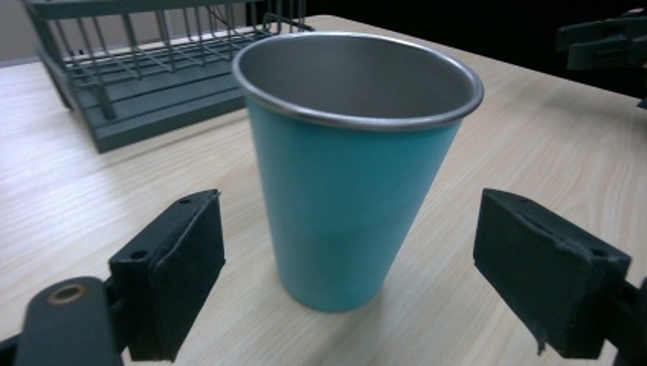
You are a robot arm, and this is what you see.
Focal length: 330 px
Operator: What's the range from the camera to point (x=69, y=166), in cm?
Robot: 23.8 centimeters.
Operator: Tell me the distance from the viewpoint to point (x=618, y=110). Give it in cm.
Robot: 39.2 centimeters.
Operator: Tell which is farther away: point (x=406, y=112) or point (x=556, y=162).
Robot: Point (x=556, y=162).
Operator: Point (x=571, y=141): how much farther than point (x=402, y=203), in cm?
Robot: 20.7 centimeters.
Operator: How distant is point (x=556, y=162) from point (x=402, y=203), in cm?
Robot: 25.1 centimeters.
